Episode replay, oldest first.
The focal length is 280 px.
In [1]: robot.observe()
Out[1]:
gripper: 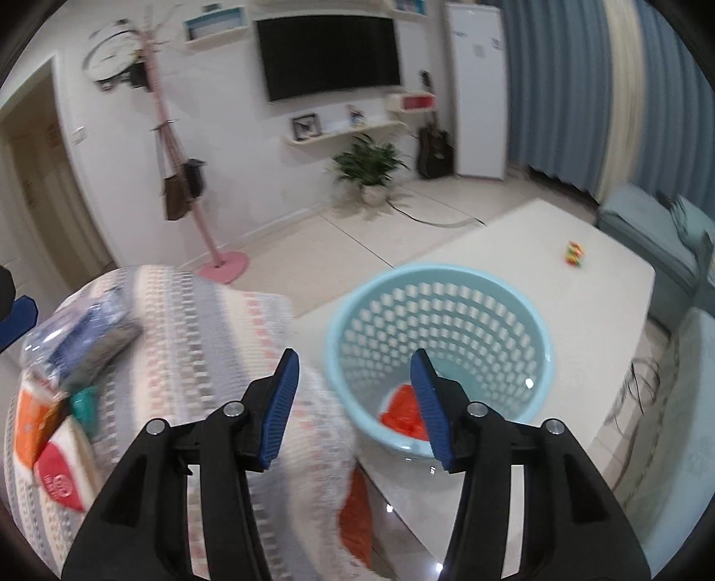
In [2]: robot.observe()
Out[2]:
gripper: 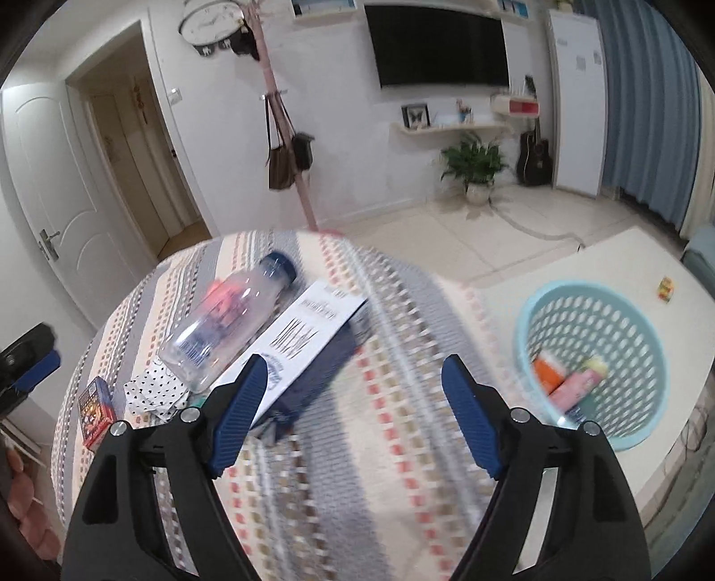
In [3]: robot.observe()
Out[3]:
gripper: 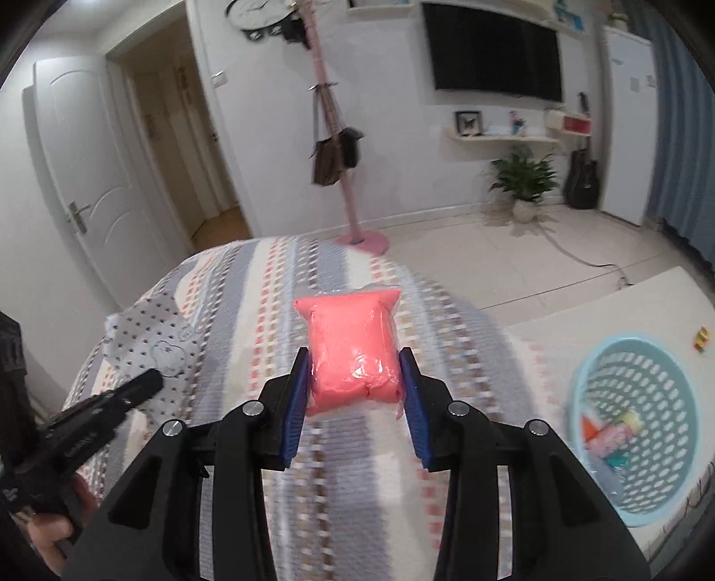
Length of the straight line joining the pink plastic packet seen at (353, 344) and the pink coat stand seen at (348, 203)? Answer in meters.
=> 1.53 m
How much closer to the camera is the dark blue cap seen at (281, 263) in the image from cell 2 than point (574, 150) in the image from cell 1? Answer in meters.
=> 1.30 m
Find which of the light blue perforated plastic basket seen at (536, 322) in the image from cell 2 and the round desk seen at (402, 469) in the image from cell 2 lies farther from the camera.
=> the light blue perforated plastic basket
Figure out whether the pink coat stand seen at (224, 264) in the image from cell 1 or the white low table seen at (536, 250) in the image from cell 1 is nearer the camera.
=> the white low table
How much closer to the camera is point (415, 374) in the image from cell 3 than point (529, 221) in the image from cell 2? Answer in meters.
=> 1.50 m
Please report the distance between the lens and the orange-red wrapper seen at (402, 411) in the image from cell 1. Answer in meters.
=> 0.42 m
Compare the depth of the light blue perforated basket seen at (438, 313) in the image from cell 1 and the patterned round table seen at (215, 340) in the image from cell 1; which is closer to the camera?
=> the patterned round table
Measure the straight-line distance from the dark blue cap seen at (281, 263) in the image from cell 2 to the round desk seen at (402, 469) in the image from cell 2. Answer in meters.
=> 0.21 m
